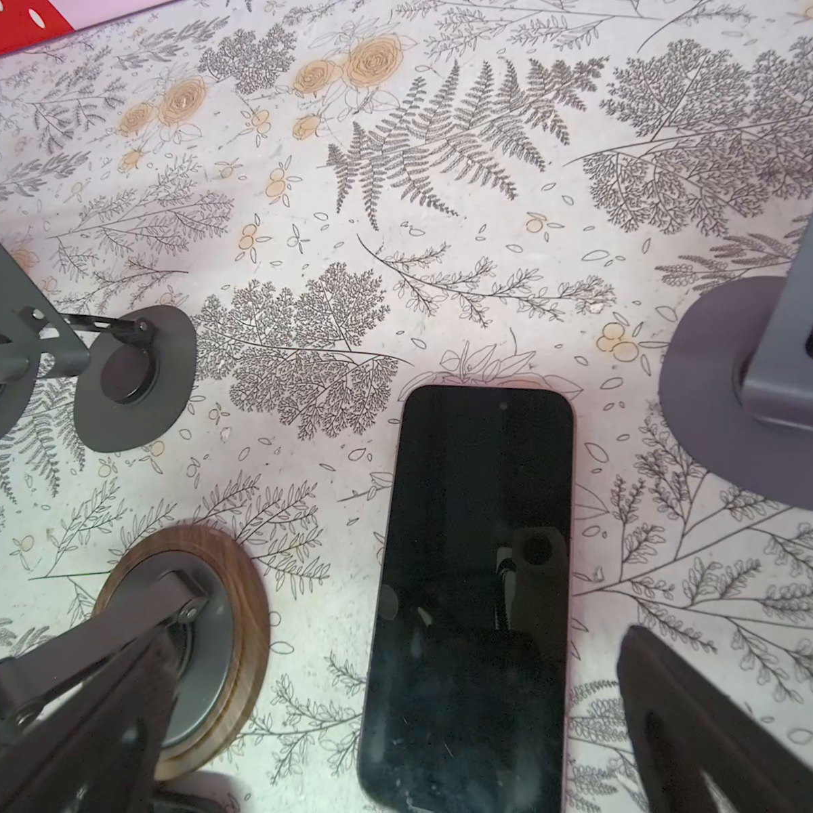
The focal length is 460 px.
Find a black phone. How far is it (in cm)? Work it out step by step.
Position in the image: (465, 704)
Edge pixels: (379, 596), (567, 604)
Span in pixels = sqrt((567 - 379)**2 + (604 - 596)**2) = 188 px
True span ~ 7.1 cm
Depth = focal length * true span / span in pixels = 460 * 7.1 / 188 = 17.4 cm
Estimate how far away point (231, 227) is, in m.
0.277
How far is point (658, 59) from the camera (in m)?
0.229
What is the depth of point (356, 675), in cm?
18.1
